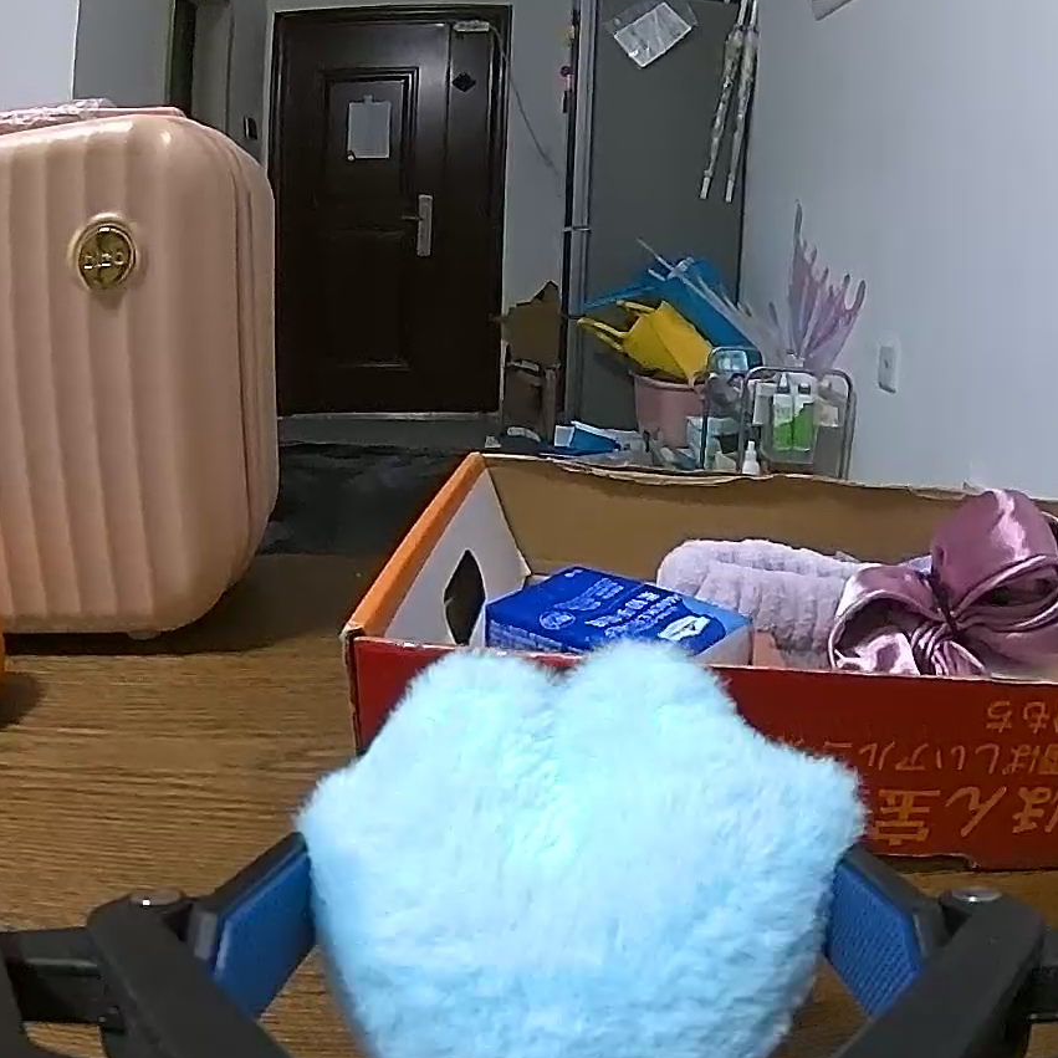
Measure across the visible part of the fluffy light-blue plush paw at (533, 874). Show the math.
True size: about 7.5 cm
Opposite edges: (312, 879), (833, 869)
Apparent size = sqrt((833 - 312)^2 + (879 - 869)^2) = 521 px
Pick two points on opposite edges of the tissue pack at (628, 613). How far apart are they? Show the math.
True size: about 8.5 cm
Opposite edges: (488, 605), (747, 621)
Apparent size = sqrt((747 - 488)^2 + (621 - 605)^2) = 259 px
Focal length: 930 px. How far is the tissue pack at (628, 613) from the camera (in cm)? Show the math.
Distance from the camera = focal length * true size / apparent size = 930 * 8.5 / 259 = 30.5 cm
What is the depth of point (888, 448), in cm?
176.2
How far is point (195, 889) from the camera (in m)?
0.251
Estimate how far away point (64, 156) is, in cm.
29.7
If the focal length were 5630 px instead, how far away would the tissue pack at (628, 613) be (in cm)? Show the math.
Distance from the camera = focal length * true size / apparent size = 5630 * 8.5 / 259 = 184.8 cm
